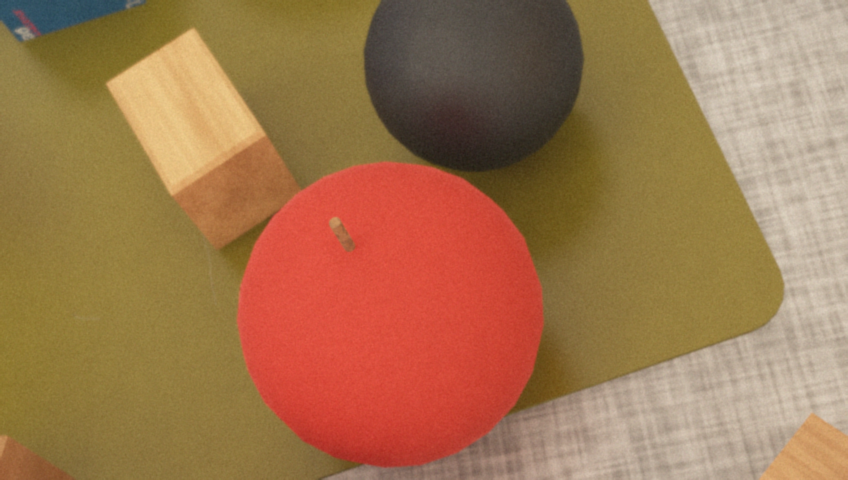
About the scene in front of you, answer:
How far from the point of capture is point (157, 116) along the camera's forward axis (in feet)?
1.046

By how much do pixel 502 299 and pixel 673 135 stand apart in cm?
9.2

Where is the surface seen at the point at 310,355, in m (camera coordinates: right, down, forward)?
(-0.023, 0.024, 0.243)

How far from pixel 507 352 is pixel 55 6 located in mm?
215

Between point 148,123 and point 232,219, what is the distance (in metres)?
0.034

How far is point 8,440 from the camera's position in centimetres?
27.0

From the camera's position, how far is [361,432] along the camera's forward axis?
247 mm

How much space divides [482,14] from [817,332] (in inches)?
4.30

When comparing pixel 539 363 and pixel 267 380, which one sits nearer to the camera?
pixel 267 380

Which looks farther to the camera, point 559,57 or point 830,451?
point 559,57

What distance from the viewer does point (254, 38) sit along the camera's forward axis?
36.9cm

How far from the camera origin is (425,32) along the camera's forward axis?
28.2 cm

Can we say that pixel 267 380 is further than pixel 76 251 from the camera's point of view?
No

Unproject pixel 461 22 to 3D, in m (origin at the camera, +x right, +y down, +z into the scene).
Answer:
(0.009, -0.051, 0.279)

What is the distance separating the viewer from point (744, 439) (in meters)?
0.272

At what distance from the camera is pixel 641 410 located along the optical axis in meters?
0.282

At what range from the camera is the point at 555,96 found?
0.289 meters
